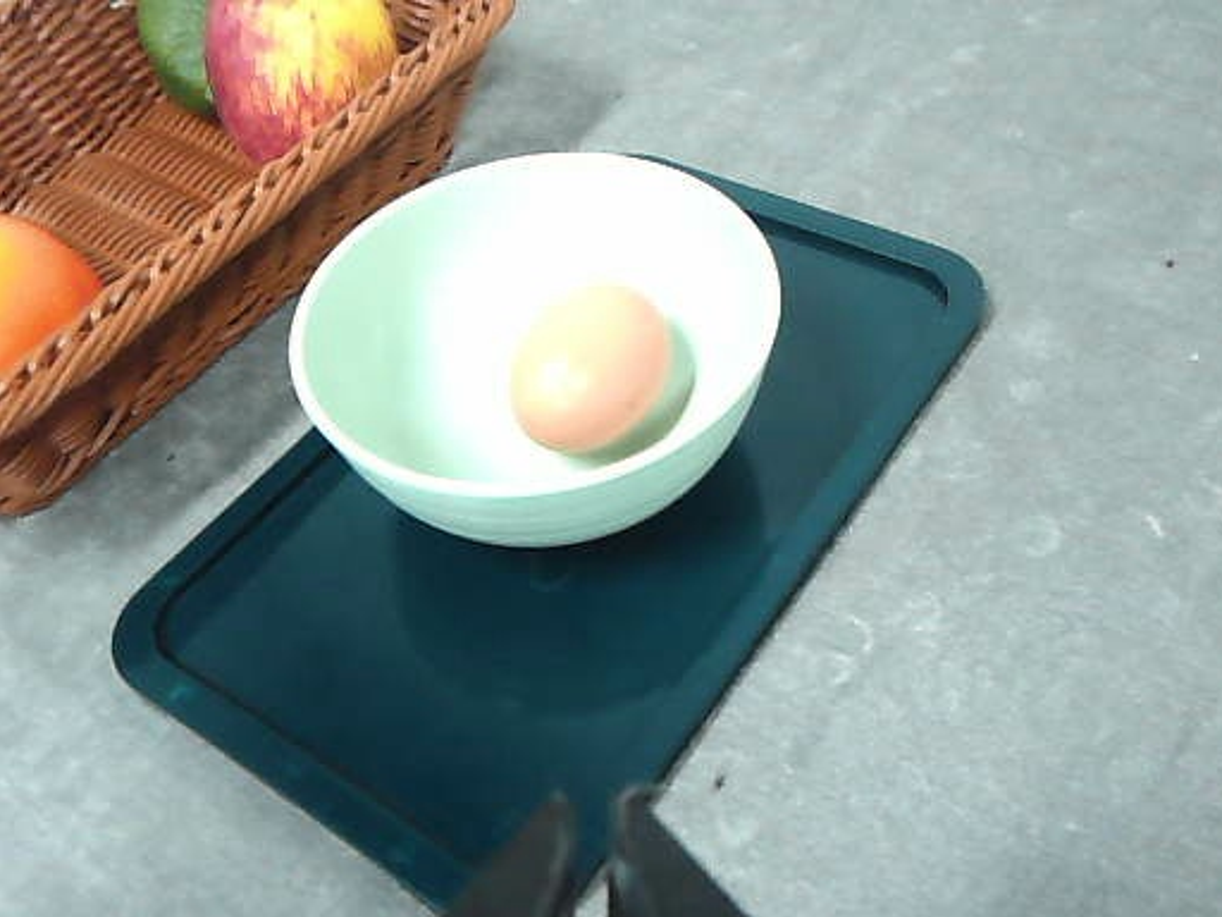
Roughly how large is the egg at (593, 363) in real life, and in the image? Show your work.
Physical size ≈ 5.2 cm
Endpoints: (541, 442), (639, 295)
Size in the image = √((639 − 541)² + (442 − 295)²) = 177 px
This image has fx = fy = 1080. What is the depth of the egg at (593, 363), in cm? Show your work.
Distance from the camera = focal length × physical size ÷ size in the image = 1080 × 5.2 ÷ 177 = 31.7 cm
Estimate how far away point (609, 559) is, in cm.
31.7
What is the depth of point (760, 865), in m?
0.264
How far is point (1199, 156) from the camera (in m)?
0.394
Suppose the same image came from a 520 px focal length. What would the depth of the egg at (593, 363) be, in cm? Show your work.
Distance from the camera = focal length × physical size ÷ size in the image = 520 × 5.2 ÷ 177 = 15.3 cm
